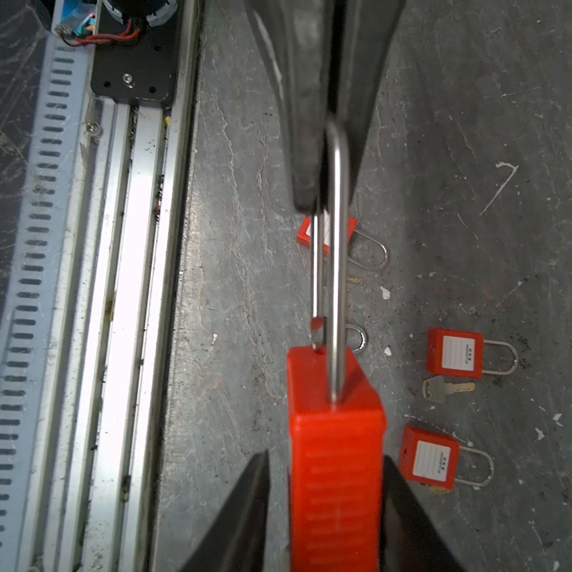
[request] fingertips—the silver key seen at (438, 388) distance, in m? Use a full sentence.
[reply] The distance from the fingertips to the silver key seen at (438, 388) is 0.244 m.
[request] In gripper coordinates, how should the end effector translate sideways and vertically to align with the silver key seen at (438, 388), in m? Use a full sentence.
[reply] Move the gripper 0.114 m to the right and 0.132 m down.
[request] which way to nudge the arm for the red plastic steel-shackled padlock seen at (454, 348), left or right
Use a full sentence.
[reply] Aligning the TCP with the red plastic steel-shackled padlock seen at (454, 348) requires a shift to the right.
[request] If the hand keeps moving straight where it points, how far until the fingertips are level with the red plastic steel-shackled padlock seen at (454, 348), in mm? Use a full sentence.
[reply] In the pointing direction, the distance still to close between the jaws and the red plastic steel-shackled padlock seen at (454, 348) is 175 mm.
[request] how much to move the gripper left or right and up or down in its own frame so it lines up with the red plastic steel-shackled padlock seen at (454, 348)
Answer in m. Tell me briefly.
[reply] Go 0.124 m to the right and 0.093 m down.
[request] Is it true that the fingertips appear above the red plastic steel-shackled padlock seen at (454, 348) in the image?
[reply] No.
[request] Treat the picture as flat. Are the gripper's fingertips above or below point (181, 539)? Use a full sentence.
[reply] In the picture, the gripper's fingertips are above point (181, 539).
